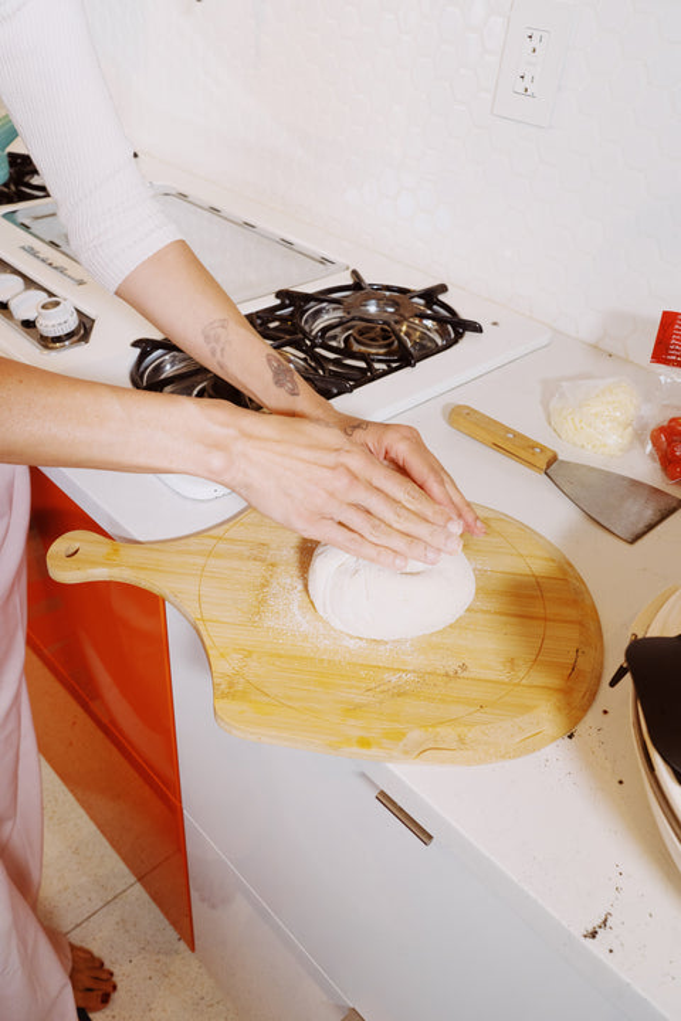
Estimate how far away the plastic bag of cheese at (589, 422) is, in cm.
83.9
